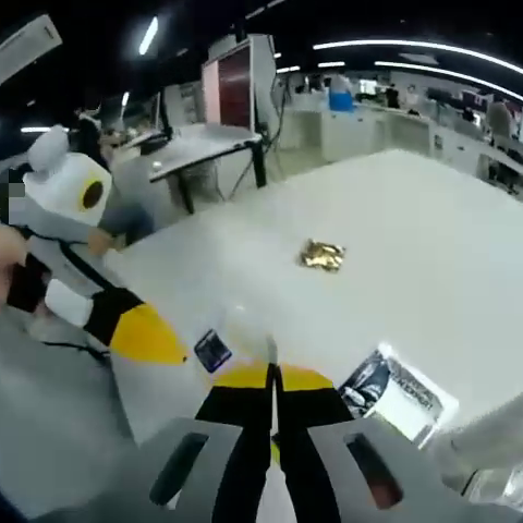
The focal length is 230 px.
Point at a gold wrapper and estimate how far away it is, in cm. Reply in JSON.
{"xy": [320, 255], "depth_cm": 34.3}
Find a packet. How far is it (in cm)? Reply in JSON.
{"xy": [398, 390], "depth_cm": 17.6}
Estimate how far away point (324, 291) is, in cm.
29.0
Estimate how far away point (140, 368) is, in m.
0.218
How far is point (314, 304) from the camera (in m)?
0.275
